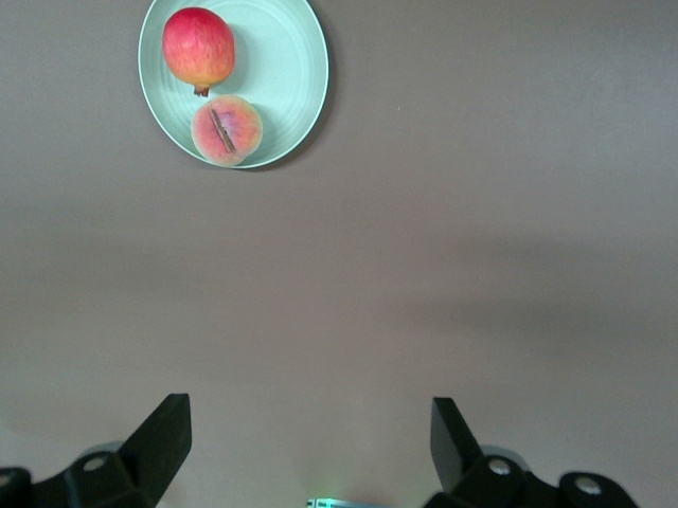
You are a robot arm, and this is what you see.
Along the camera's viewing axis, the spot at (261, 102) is 50.9 centimeters out.
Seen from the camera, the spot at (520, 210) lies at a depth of 52.1 centimeters.
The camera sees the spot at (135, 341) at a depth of 61.5 centimeters.
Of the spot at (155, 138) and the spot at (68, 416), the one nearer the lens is the spot at (155, 138).
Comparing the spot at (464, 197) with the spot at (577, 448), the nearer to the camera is the spot at (464, 197).
